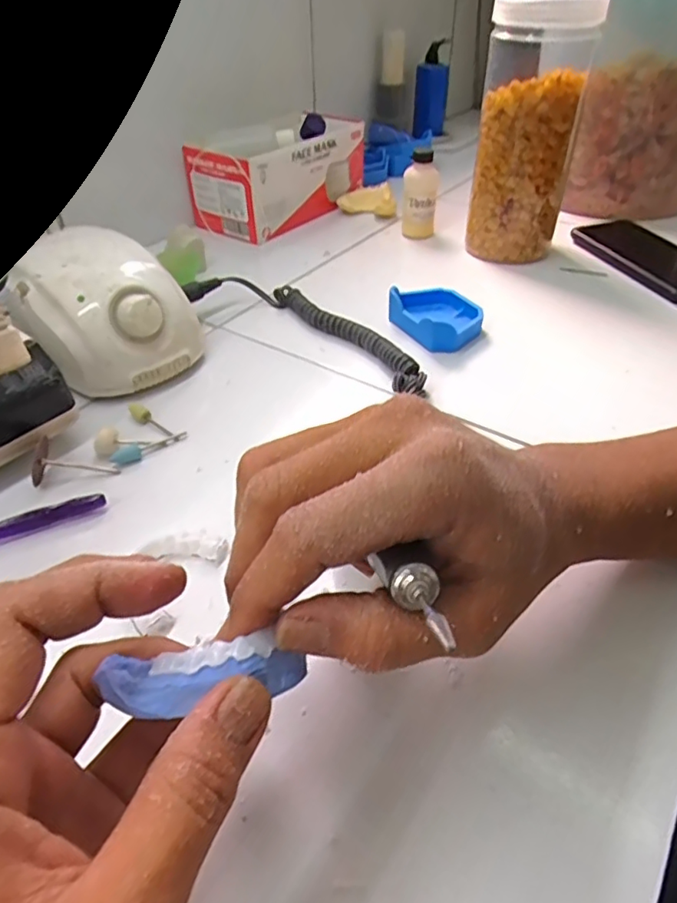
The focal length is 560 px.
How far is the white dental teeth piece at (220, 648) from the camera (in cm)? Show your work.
Opposite edges: (151, 668), (275, 641)
Actual span: about 3.9 cm
Span in the image = sqrt((275 - 151)^2 + (668 - 641)^2) = 127 px
Depth = focal length * actual span / span in the image = 560 * 3.9 / 127 = 17.2 cm
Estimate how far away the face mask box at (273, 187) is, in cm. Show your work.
Opposite edges: (190, 200), (363, 158)
Actual span: about 20.7 cm
Span in the image = sqrt((363 - 190)^2 + (200 - 158)^2) = 178 px
Depth = focal length * actual span / span in the image = 560 * 20.7 / 178 = 65.1 cm
